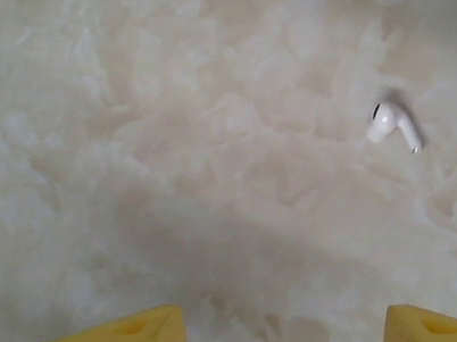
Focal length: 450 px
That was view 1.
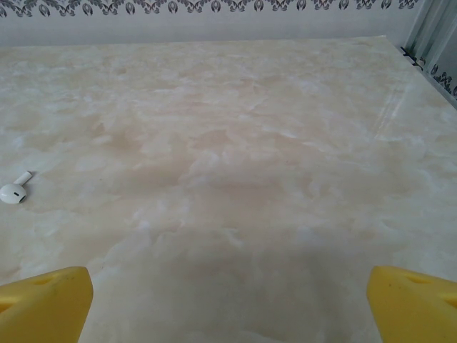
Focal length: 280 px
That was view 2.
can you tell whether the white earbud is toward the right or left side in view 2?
Left.
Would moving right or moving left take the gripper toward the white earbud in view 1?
Right.
